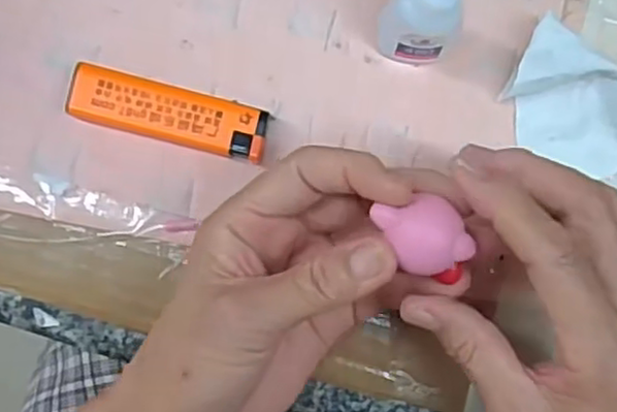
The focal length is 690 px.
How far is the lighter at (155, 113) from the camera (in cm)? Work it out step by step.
Opposite edges: (69, 87), (265, 139)
Real size ≈ 8.7 cm
Apparent size = √((265 − 69)² + (139 − 87)²) = 203 px
Depth = focal length × real size ÷ apparent size = 690 × 8.7 ÷ 203 = 29.6 cm
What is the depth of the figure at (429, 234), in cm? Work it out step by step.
Opposite edges: (410, 200), (458, 282)
Real size ≈ 3.4 cm
Apparent size = √((458 − 410)² + (282 − 200)²) = 95 px
Depth = focal length × real size ÷ apparent size = 690 × 3.4 ÷ 95 = 24.7 cm
